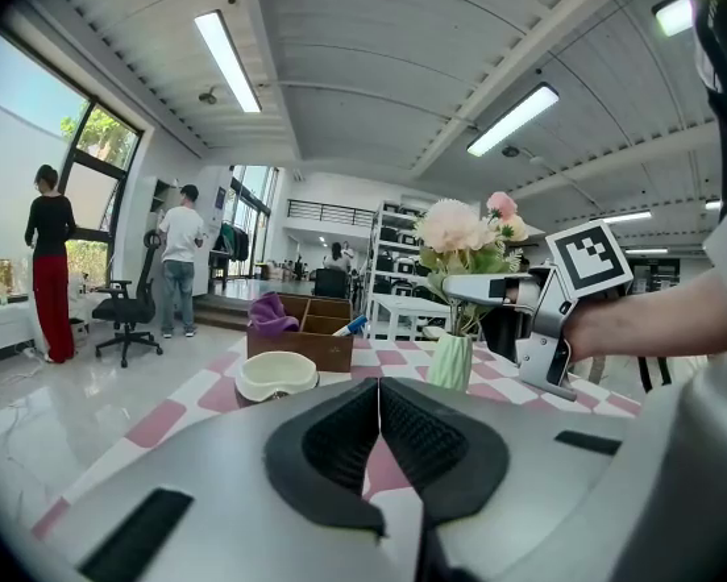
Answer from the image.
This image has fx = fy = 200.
Prompt: distance from camera to the pale green vase at (451,360) in cm? Format: JSON
Response: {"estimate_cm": 22}

Prompt: distance from camera to the point at (316,315) in cm? Format: JSON
Response: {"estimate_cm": 45}

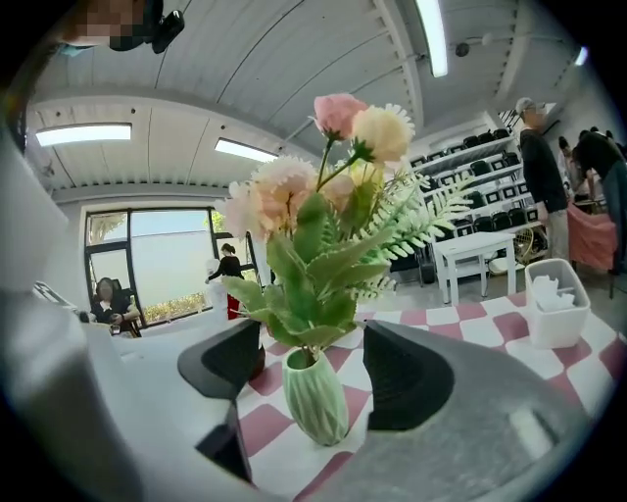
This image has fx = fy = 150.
Prompt: distance from camera to the point at (298,200) in cm? Format: JSON
Response: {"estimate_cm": 10}

Prompt: distance from camera to the point at (402,285) in cm? Format: JSON
Response: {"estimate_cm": 247}

